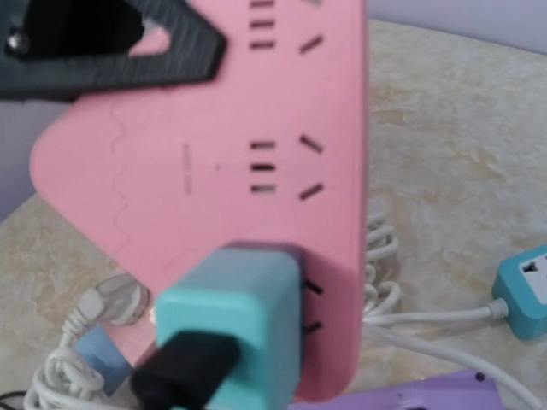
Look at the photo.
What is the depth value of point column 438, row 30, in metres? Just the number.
0.553
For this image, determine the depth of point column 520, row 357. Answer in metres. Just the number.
0.255
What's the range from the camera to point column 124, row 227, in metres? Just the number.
0.137
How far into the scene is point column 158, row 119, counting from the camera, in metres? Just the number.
0.129
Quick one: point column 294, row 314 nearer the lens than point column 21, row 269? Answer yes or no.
Yes.
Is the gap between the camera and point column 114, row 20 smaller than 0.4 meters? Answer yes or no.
Yes.
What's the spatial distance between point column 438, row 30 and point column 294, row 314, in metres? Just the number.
0.569
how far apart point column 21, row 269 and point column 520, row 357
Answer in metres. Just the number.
0.485
